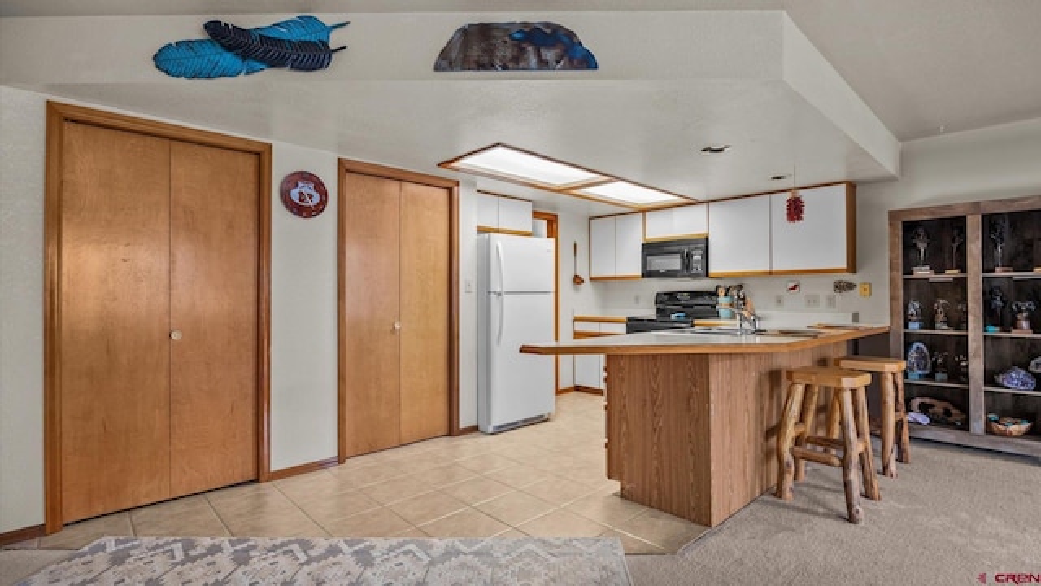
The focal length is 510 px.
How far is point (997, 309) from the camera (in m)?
3.715
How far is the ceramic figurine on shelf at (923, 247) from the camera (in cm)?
396.9
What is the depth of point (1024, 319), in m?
3.562
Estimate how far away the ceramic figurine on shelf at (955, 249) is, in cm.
391.2
